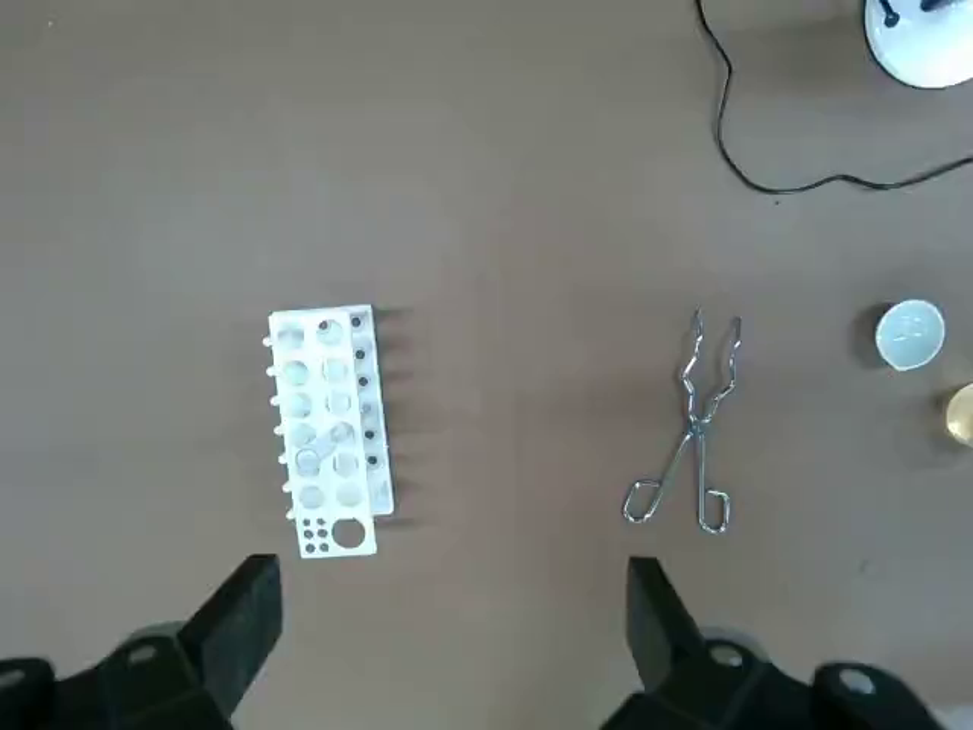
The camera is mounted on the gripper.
Question: How far forward must the end effector still travel before its fingertips come level with the white test-tube rack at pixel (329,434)?
a. 0.743 m
b. 0.082 m
c. 0.356 m
d. 0.171 m
Answer: c

Question: left or right for the white test-tube rack
a. right
b. left
Answer: b

